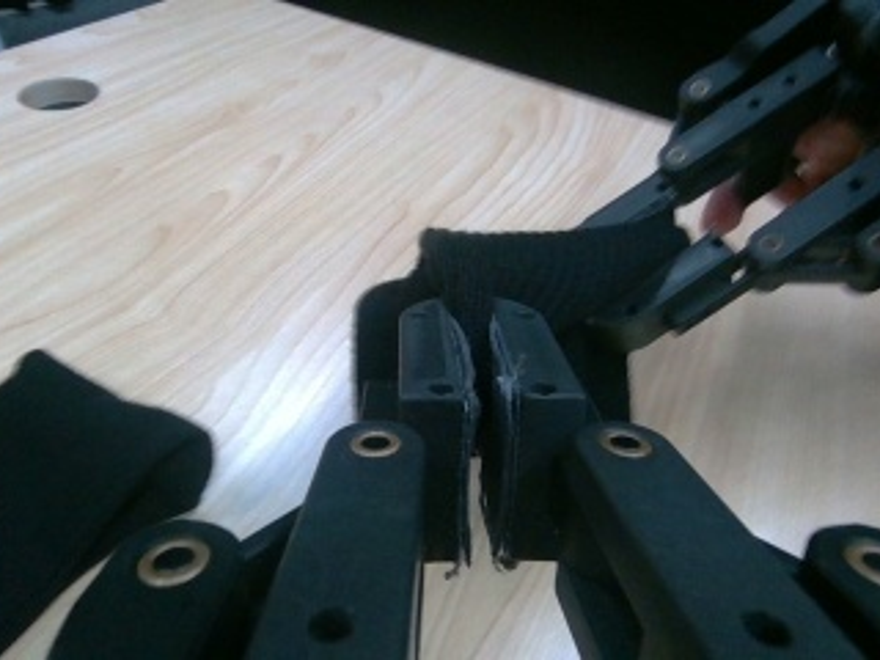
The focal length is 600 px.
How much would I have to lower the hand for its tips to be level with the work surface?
roughly 113 mm
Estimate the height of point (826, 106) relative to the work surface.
roughly 135 mm
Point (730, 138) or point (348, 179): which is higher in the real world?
point (730, 138)
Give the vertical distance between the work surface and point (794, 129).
roughly 128 mm
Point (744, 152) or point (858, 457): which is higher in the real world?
point (744, 152)
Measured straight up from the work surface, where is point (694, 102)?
roughly 129 mm
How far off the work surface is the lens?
roughly 198 mm
